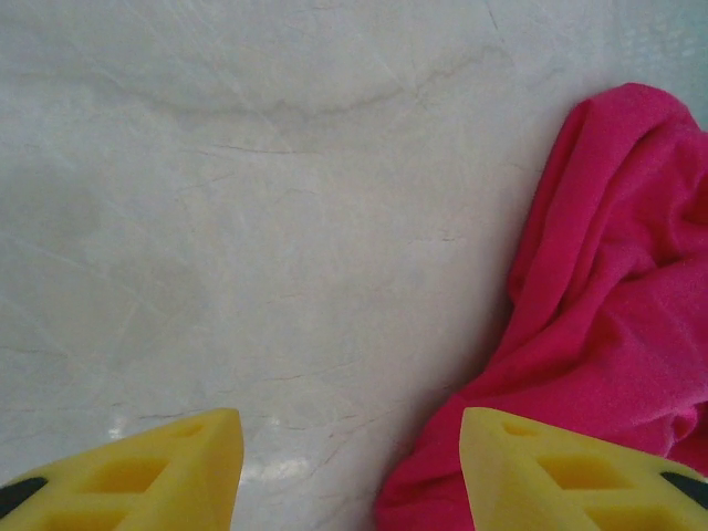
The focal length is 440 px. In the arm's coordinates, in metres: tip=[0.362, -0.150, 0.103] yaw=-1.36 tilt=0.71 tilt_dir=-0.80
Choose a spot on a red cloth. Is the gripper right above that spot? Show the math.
Red cloth: at (601, 356)
Going straight down, the gripper lands at: (218, 346)
Offset right in the image ≈ 0.168 m
Offset up in the image ≈ -0.022 m
Image right, in the arm's axes = (cos(yaw), sin(yaw)) = (cos(-1.36), sin(-1.36)) = (0.209, -0.978)
Image up, in the arm's axes = (-sin(yaw), cos(yaw)) = (0.978, 0.209)
Move = offset right * image right + offset up * image up = 0.168 * (0.209, -0.978) + (-0.022) * (0.978, 0.209) = (0.014, -0.169) m
Target = tip + move = (0.362, -0.150) + (0.014, -0.169) = (0.376, -0.319) m
Length of the move = sqrt(0.014^2 + (-0.169)^2) = 0.170 m
Lined up (within 0.02 m)? 0.170 >= 0.02, so no
